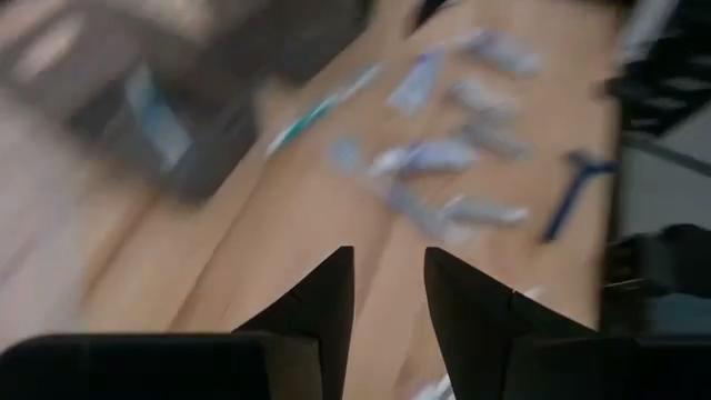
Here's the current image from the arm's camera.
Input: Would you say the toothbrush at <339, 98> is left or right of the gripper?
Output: left
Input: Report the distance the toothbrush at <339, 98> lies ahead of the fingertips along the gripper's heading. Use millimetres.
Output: 326 mm
